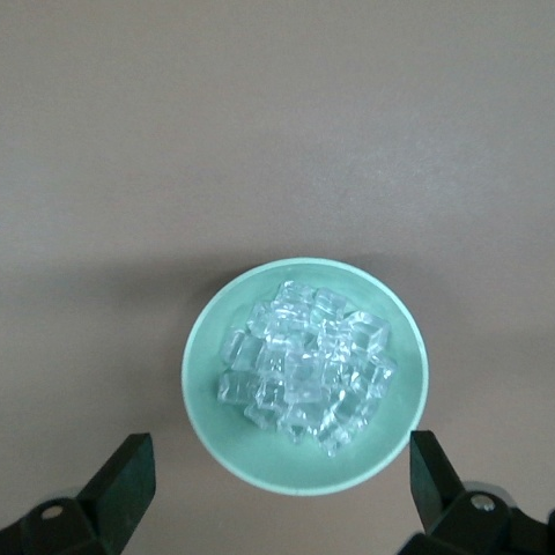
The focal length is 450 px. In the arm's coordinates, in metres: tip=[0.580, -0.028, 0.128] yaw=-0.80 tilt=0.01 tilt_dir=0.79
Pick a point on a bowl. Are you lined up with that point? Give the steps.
Bowl: pixel (258, 456)
Spot straight below the gripper: (291, 359)
Gap right in the image ≈ -0.021 m
Gap up in the image ≈ -0.056 m
Image right, in the arm's axes = (cos(yaw), sin(yaw)) = (cos(-0.80), sin(-0.80)) = (0.697, -0.717)
Image up, in the arm's axes = (-sin(yaw), cos(yaw)) = (0.717, 0.697)
Move = gap right × image right + gap up × image up = -0.021 × (0.697, -0.717) + (-0.056) × (0.717, 0.697) = (-0.055, -0.024) m
New position = tip + move = (0.580, -0.028) + (-0.055, -0.024) = (0.525, -0.052) m
Distance to move = √((-0.055)² + (-0.024)²) = 0.060 m
Lined up (within 0.02 m)? 0.060 ≥ 0.02, so no
